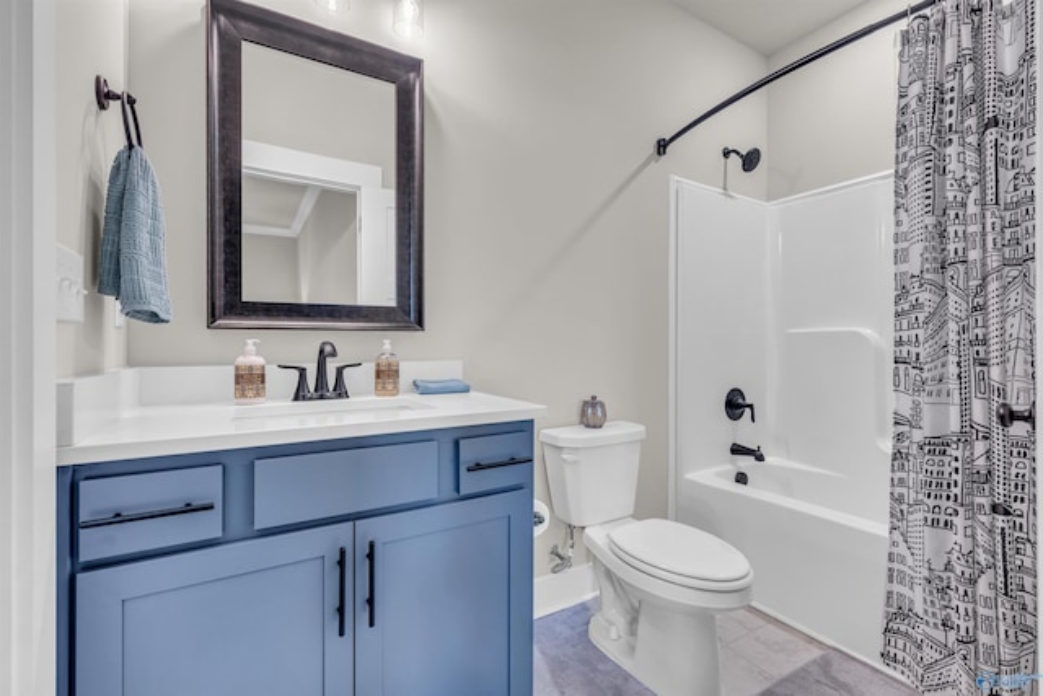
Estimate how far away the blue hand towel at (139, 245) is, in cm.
106.6
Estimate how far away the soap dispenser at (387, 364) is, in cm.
159.0
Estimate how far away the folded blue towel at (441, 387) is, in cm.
166.4
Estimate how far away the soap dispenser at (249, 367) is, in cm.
136.6
